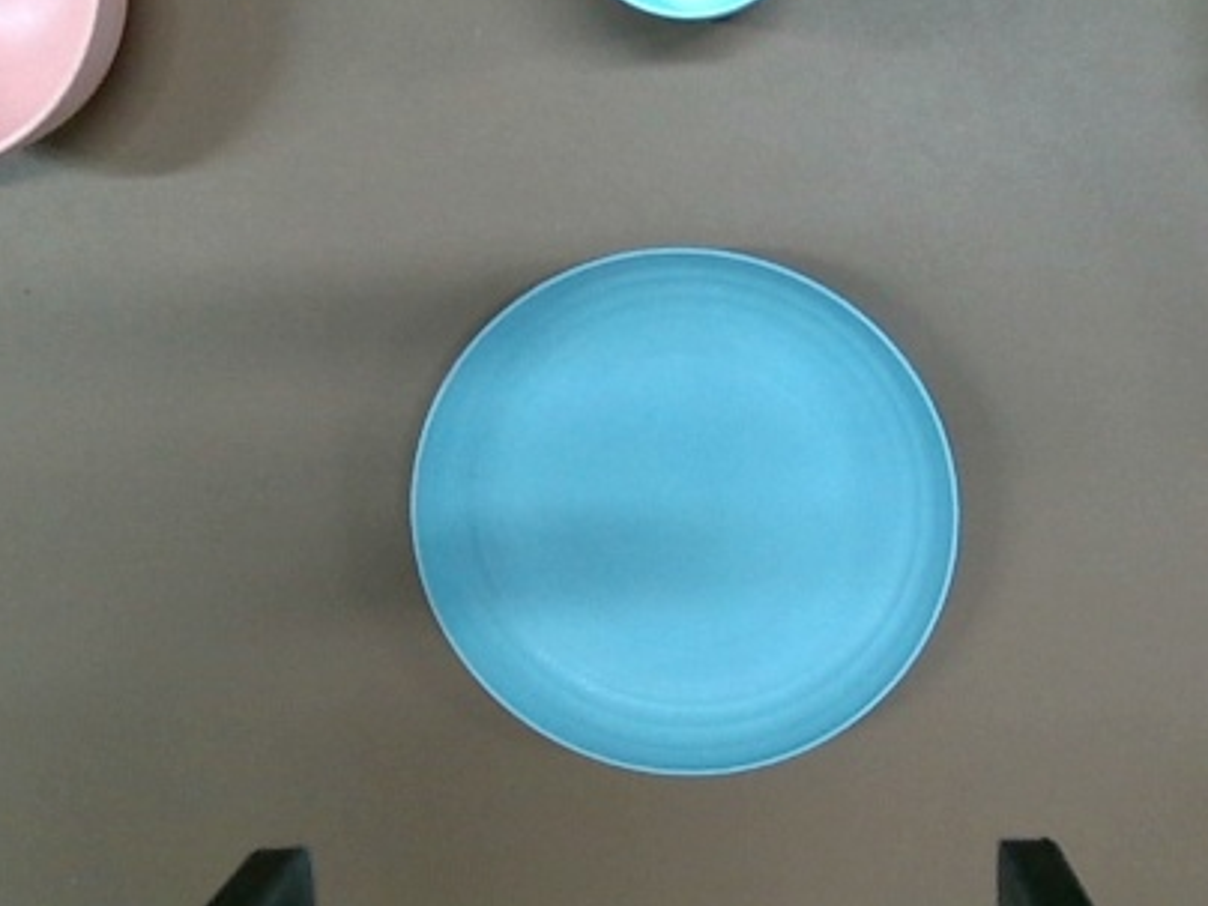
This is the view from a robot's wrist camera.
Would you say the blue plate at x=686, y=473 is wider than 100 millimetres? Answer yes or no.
yes

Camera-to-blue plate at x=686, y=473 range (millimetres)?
439

